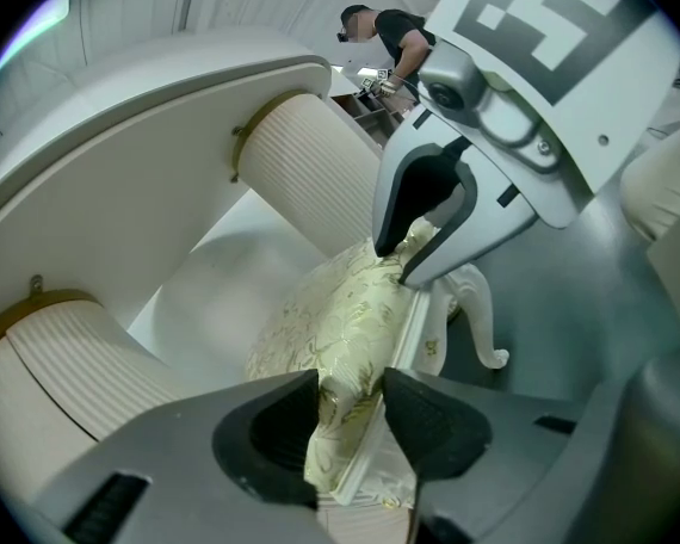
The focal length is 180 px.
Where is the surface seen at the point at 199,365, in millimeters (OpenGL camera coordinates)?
(-452, -290, -454)

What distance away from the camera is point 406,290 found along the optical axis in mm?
122

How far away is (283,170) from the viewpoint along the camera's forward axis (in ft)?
1.100

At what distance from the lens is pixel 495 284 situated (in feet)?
1.379

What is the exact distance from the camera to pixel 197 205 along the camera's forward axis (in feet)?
1.224

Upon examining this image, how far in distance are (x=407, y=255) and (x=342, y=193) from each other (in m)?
0.267

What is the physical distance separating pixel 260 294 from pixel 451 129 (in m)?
0.658

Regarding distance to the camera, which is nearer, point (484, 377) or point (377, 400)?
point (377, 400)

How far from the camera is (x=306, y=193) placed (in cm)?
36.2

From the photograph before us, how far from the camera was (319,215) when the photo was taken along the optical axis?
1.278 feet

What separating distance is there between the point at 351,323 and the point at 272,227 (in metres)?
0.664

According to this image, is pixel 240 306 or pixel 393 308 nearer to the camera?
pixel 393 308

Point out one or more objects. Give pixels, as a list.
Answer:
- curved white leg (478, 313)

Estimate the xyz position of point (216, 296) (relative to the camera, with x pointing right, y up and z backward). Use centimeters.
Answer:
(-41.0, -7.6, -53.4)

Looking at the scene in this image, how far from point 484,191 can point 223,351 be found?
2.285 feet

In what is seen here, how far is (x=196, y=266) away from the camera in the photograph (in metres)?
0.517

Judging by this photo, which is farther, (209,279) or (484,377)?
(209,279)

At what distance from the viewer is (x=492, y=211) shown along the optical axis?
0.228ft
